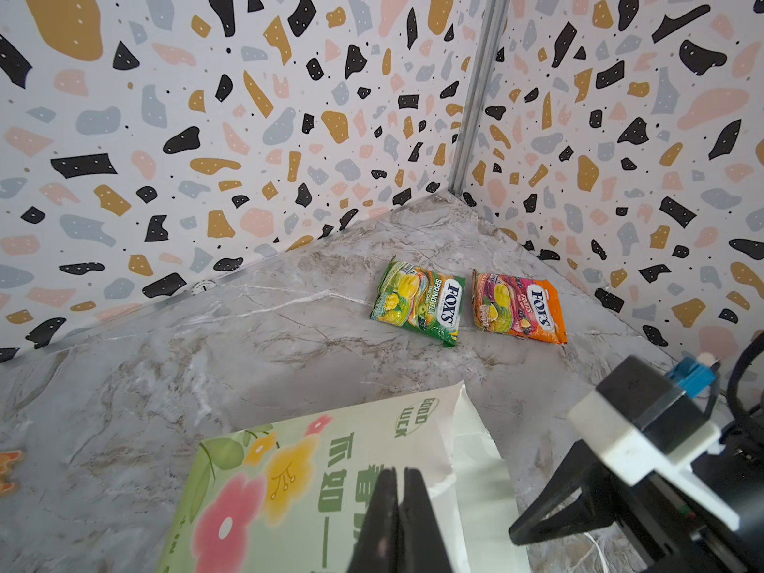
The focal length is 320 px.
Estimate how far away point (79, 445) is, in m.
0.38
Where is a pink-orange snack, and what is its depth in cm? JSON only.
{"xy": [518, 306], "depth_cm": 54.9}
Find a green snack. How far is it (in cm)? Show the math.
Location: (418, 301)
Opposite edges: (379, 288), (460, 313)
Size in pixels = √((460 - 379)² + (313 - 288)²) = 85 px
True size ≈ 13.9 cm
Distance from the camera = focal length × true size / size in pixels = 320 × 13.9 / 85 = 52.3 cm
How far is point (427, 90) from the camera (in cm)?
63.6
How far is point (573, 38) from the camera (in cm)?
55.4
